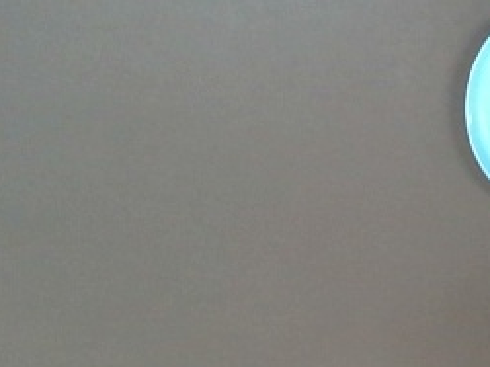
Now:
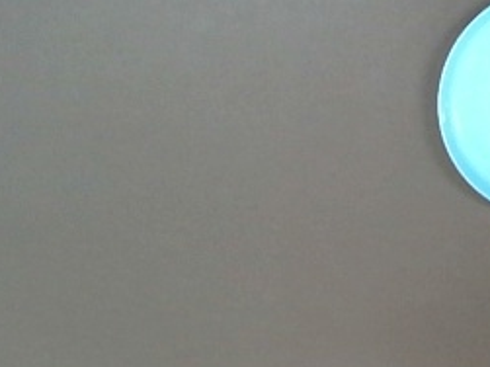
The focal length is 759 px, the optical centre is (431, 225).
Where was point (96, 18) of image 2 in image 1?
[126, 9]
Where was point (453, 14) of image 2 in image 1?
[483, 14]
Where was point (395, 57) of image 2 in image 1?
[423, 56]
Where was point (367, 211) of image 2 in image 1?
[391, 209]
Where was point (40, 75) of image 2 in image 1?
[67, 64]
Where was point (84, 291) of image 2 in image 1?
[105, 282]
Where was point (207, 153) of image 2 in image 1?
[233, 146]
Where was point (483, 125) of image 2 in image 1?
out of view
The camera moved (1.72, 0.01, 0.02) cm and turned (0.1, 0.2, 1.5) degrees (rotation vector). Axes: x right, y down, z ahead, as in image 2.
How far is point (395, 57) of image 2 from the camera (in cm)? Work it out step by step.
Match in image 1: (423, 56)
Lens distortion: small
Corrected for the turn = (423, 56) rotated by (-0.1, -0.2, -1.5) degrees = (416, 58)
Shift in x = 416 - 395 = 21 px
Pixels from centre = 416 - 431 = -15 px
Depth = (focal length * move right - pixels from centre * move ahead) / shift = (759 * 1.72 - (-15) * 0.02) / 21 = (1305.48 - (-0.3)) / 21 = 1305.78 / 21 = 62.2 cm
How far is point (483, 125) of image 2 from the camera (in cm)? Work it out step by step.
Match in image 1: out of view, so can't triangulate
Estimated depth: about 62.8 cm
